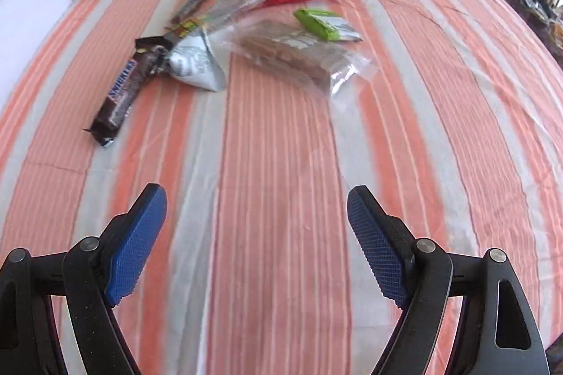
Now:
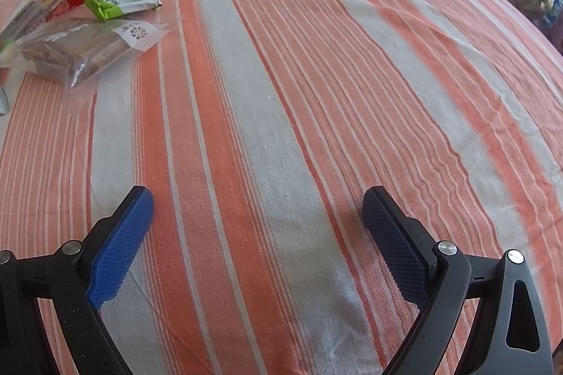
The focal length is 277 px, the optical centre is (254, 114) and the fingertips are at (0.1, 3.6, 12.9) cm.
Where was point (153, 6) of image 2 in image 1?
[356, 40]
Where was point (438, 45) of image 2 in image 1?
[524, 121]
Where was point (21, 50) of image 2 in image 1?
[241, 39]
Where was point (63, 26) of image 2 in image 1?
[282, 31]
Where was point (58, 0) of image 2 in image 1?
out of view
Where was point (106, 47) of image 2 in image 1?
[341, 69]
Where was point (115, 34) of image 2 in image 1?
[345, 59]
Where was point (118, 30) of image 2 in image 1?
[346, 56]
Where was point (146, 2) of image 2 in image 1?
[353, 34]
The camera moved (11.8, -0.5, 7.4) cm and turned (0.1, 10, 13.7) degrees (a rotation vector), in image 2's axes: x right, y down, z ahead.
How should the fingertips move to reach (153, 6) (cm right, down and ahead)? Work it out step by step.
Same point in image 1: (356, 40)
Lens distortion: too large to triangulate
Depth by eye ≈ 20.0 cm
Right of the camera ≈ -8.1 cm
Down from the camera ≈ -8.6 cm
Offset = (right, down, depth) − fingertips = (-8.1, -8.6, 20.0) − (0.1, 3.6, 12.9) = (-8.2, -12.2, 7.1) cm
Is that point where the fingertips would close? no
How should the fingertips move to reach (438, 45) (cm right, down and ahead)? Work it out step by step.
Same point in image 1: (524, 121)
Lens distortion: too large to triangulate
Depth by eye ≈ 17.6 cm
Right of the camera ≈ 14.3 cm
Down from the camera ≈ -5.3 cm
Offset = (right, down, depth) − fingertips = (14.3, -5.3, 17.6) − (0.1, 3.6, 12.9) = (14.2, -8.9, 4.7) cm
Is that point where the fingertips would close? no
